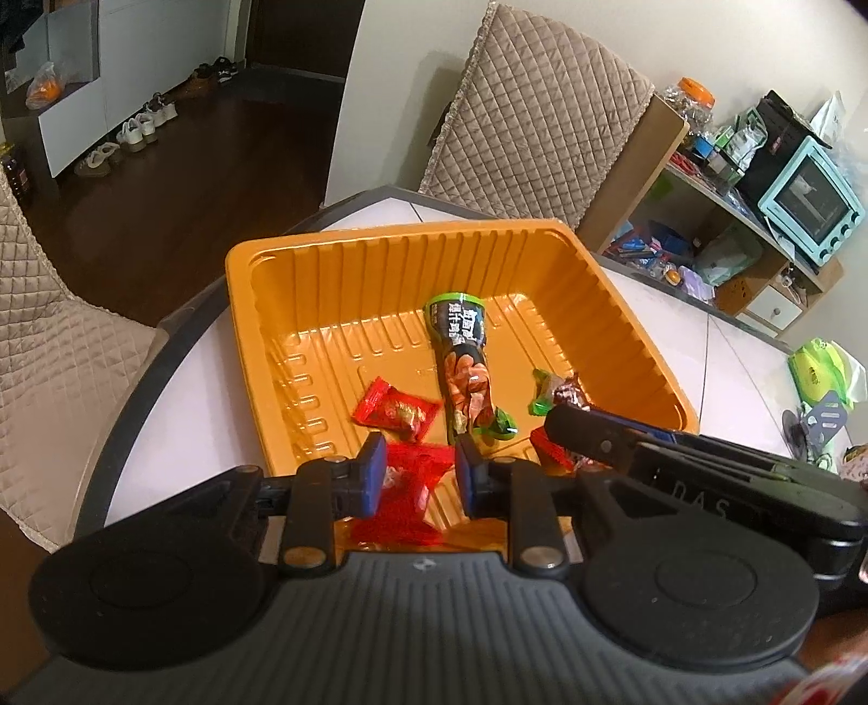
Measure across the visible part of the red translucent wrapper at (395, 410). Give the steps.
True size ≈ 4.5 cm
Edge pixels: (362, 397), (430, 425)
Size in the image = √((430 - 362)² + (425 - 397)²) = 74 px
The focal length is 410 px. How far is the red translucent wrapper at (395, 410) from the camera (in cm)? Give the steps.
Distance = focal length × true size / size in the image = 410 × 4.5 / 74 = 24.9 cm
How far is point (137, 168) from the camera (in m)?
1.361
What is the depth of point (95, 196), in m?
1.209
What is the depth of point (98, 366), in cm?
49.8
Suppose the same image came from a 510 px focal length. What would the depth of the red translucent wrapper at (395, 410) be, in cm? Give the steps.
Distance = focal length × true size / size in the image = 510 × 4.5 / 74 = 31.0 cm
